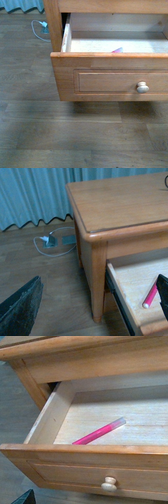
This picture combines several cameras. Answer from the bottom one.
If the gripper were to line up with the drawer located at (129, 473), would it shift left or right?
right
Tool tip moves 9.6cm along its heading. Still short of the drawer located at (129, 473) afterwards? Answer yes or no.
yes
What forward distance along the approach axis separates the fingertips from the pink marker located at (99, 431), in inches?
about 13.2in
